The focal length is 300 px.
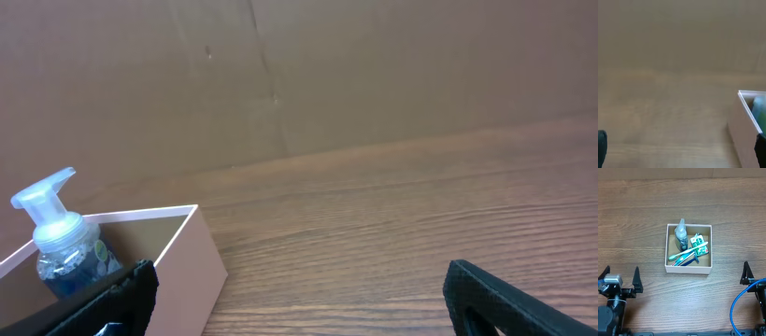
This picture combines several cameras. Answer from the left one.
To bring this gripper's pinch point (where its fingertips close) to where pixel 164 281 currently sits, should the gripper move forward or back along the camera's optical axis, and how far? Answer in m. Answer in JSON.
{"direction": "forward", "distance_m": 0.158}

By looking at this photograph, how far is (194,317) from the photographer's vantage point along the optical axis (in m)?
0.288

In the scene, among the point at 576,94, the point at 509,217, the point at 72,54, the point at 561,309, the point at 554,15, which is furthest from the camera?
the point at 72,54

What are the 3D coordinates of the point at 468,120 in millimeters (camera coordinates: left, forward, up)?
(-328, 574, 89)

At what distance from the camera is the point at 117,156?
0.677 metres

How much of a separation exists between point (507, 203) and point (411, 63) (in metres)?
0.286

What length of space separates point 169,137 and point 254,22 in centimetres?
29.9

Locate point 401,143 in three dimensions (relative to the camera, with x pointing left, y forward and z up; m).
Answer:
(-0.204, 0.588, 0.044)

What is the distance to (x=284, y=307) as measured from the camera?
30.8cm

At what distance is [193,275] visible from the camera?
0.294 m

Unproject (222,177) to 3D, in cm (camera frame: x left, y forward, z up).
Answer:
(15.2, 61.9, -2.3)

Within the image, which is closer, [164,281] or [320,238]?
[164,281]

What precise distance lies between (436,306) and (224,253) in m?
0.260

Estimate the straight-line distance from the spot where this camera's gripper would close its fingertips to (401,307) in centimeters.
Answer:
23.2

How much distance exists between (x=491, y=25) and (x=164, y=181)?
0.691 m

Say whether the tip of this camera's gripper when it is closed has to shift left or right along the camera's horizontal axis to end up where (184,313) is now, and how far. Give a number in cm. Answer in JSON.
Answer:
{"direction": "left", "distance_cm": 10.2}

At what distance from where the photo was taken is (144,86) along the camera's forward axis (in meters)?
0.595

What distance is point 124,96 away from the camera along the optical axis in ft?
1.993

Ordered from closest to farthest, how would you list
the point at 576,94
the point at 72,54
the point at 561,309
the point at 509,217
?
the point at 561,309 → the point at 509,217 → the point at 576,94 → the point at 72,54

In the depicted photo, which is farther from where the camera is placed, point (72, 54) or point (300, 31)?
point (72, 54)

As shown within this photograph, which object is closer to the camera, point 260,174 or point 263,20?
point 263,20

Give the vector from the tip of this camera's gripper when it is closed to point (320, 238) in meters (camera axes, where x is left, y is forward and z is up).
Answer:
(-0.031, 0.297, -0.058)

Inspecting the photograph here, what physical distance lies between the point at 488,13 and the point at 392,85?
0.601 feet

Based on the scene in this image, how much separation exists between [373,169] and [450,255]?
222mm

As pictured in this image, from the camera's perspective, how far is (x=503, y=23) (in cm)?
49.5

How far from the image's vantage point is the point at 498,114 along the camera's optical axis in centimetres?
56.5

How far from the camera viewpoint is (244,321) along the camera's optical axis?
30.4 cm
